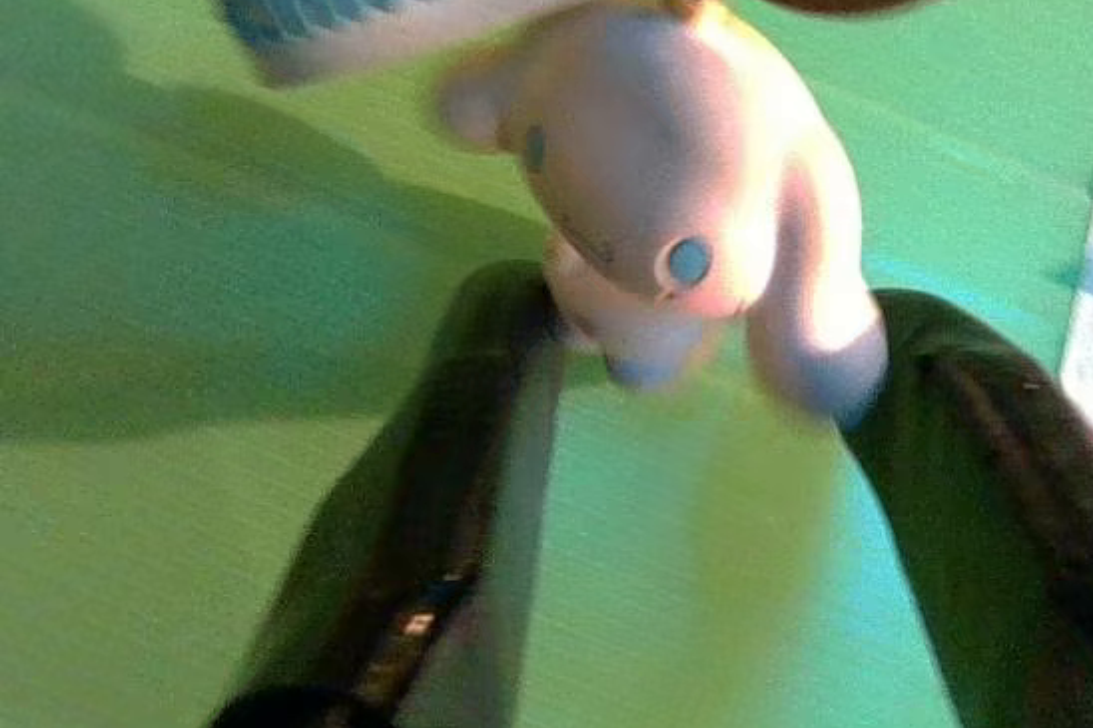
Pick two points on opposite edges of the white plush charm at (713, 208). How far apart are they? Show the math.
Real span ≈ 3.4 cm
Opposite edges: (557, 304), (833, 136)
Span in pixels = sqrt((833 - 557)^2 + (304 - 136)^2) = 323 px
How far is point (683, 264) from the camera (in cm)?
7.5
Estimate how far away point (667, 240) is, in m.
0.07
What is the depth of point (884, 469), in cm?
8.4
